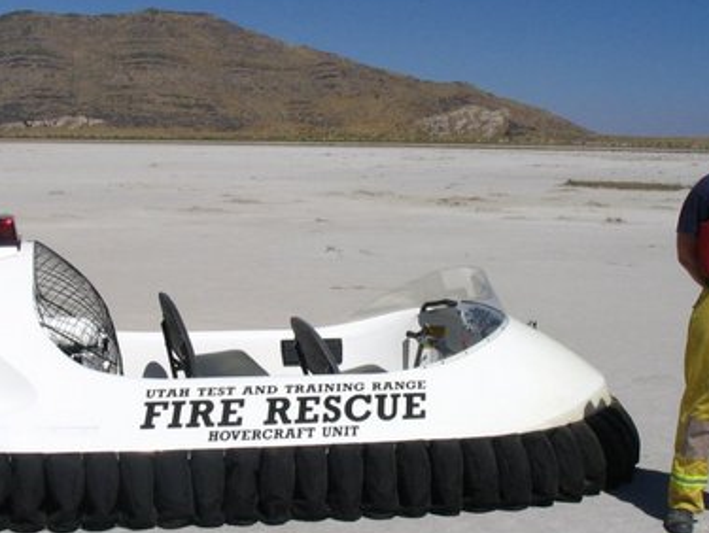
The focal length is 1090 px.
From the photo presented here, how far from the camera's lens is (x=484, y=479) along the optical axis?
4638 millimetres

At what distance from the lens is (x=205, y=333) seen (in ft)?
19.7

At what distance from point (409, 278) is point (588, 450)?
22.7ft

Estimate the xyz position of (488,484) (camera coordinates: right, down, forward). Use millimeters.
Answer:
(569, 927, 4651)

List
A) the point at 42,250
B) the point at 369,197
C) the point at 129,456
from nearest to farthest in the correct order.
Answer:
the point at 129,456, the point at 42,250, the point at 369,197

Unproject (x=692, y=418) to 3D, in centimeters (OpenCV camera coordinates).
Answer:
(140, 63, 456)

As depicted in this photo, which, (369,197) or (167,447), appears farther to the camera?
(369,197)

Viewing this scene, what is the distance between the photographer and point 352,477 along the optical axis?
14.8 ft

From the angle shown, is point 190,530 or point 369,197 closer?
point 190,530

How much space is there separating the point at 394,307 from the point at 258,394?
5.91 ft

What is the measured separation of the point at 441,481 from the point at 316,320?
4.51 m

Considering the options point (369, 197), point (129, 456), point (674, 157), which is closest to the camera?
point (129, 456)

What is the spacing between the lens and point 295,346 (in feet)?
18.1

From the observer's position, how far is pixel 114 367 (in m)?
5.17

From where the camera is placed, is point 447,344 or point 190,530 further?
point 447,344

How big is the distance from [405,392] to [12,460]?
1.63m

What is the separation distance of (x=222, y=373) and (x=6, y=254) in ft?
3.94

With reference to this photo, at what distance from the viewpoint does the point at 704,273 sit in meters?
4.48

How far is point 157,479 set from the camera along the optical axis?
4.38m

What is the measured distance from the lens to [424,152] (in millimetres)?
49163

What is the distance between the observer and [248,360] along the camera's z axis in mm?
5639

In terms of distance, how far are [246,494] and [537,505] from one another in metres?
1.30

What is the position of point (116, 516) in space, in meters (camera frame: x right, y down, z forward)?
(-0.97, 1.01, 4.40)
